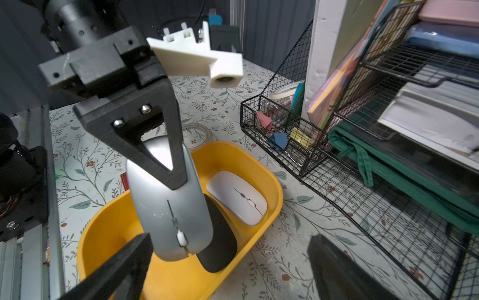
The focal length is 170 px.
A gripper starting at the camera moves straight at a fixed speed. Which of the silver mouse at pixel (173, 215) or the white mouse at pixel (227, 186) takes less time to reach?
the silver mouse
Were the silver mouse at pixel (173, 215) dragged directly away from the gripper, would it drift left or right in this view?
left
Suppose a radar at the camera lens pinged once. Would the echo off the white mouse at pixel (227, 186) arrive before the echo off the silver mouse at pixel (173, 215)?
no
